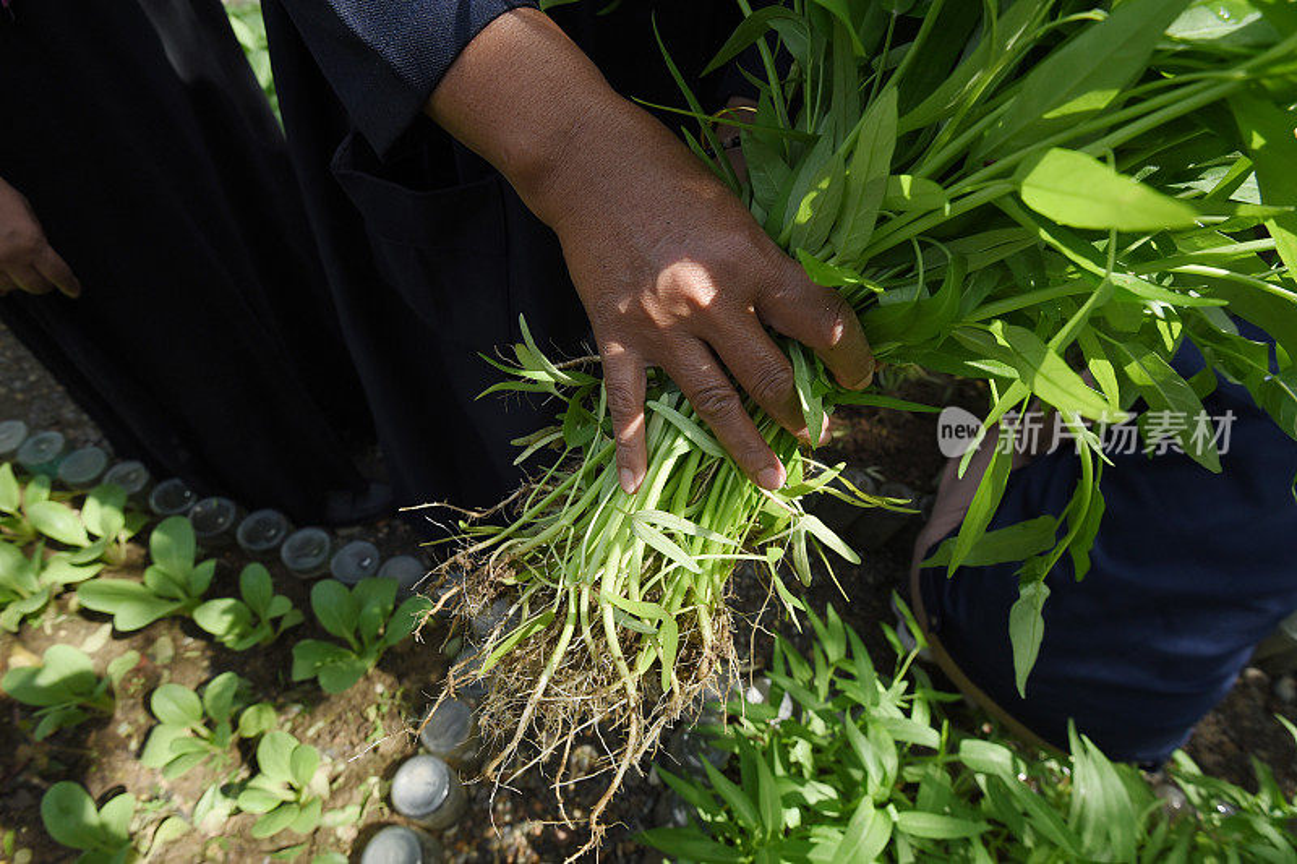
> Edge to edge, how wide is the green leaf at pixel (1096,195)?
~3.3 cm.
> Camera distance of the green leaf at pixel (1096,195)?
~39.7 cm.
